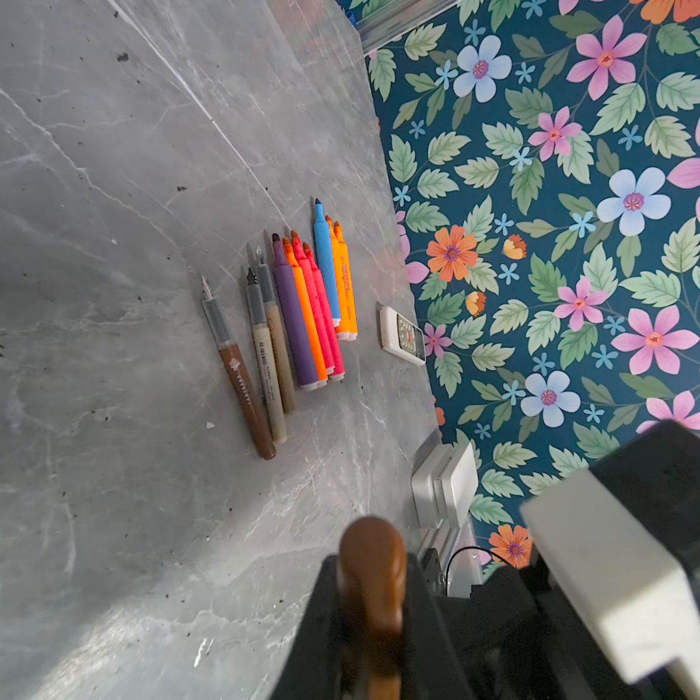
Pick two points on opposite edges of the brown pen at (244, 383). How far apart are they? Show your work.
Real span: about 12.2 cm
Opposite edges: (202, 278), (273, 456)
Apparent span = sqrt((273 - 202)^2 + (456 - 278)^2) = 192 px
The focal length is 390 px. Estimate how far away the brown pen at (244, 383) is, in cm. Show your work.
Distance from the camera = focal length * real span / apparent span = 390 * 12.2 / 192 = 24.8 cm
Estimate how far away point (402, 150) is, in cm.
68.7
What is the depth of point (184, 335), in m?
0.236
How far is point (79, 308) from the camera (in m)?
0.185
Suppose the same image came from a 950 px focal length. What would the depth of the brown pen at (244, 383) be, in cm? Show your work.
Distance from the camera = focal length * real span / apparent span = 950 * 12.2 / 192 = 60.4 cm
